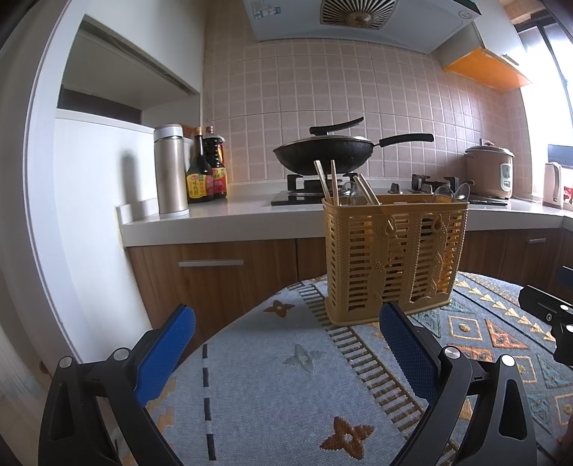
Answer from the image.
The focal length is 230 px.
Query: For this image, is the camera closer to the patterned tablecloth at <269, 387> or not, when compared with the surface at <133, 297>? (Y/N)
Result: Y
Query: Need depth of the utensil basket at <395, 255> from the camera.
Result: 23.2cm
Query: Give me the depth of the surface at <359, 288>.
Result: 24.6cm
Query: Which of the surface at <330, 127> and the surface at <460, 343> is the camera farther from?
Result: the surface at <330, 127>
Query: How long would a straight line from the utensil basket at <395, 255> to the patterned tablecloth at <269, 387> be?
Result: 18.7cm
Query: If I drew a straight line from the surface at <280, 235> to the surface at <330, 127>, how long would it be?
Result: 44.1cm
